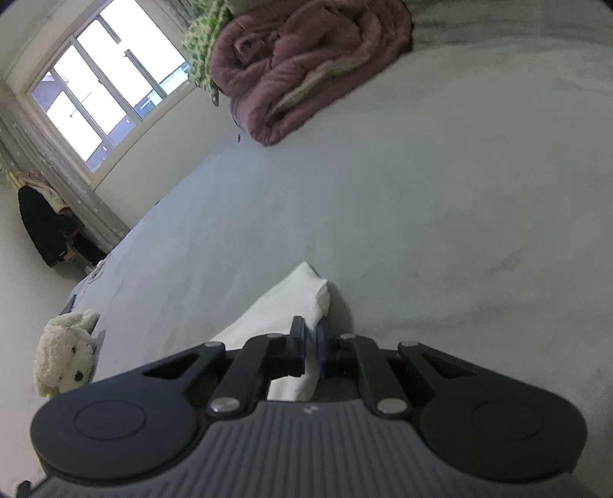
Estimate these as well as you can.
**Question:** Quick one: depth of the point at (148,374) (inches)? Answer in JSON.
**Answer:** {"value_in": 2.6}

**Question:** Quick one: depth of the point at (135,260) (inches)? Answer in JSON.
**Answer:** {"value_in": 25.7}

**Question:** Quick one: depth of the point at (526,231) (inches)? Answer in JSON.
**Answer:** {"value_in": 4.8}

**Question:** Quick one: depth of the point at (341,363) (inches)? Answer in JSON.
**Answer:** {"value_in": 3.6}

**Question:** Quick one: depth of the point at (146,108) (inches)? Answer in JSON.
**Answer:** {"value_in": 74.4}

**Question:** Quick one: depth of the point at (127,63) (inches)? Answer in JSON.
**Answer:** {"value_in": 64.3}

